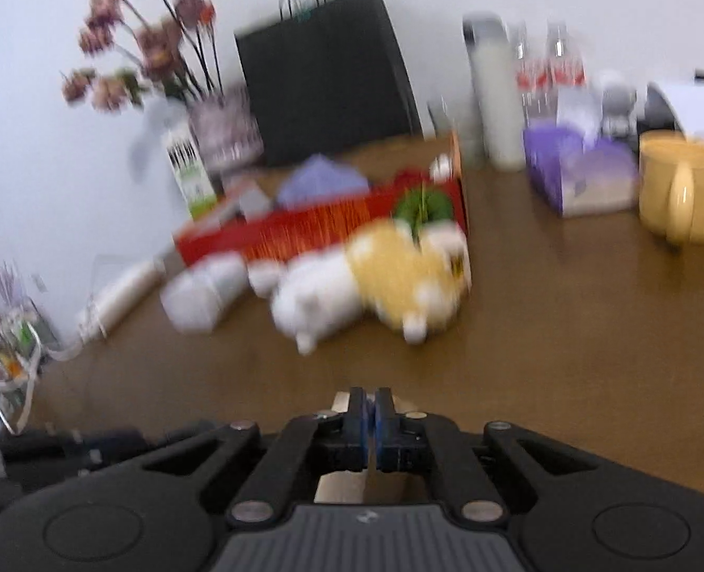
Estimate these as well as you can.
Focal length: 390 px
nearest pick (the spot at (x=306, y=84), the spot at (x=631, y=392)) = spot at (x=631, y=392)
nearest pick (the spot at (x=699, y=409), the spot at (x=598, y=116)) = spot at (x=699, y=409)
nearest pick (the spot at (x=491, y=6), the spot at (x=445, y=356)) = spot at (x=445, y=356)
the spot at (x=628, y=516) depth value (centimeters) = 4.3
